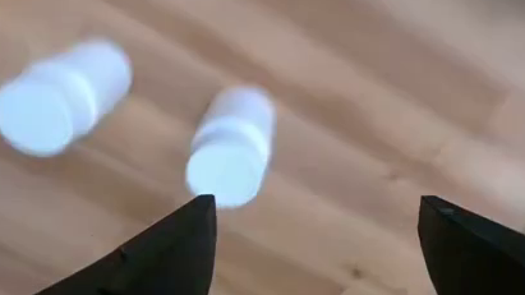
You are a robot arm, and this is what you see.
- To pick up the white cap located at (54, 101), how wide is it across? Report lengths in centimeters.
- About 3.7 cm.
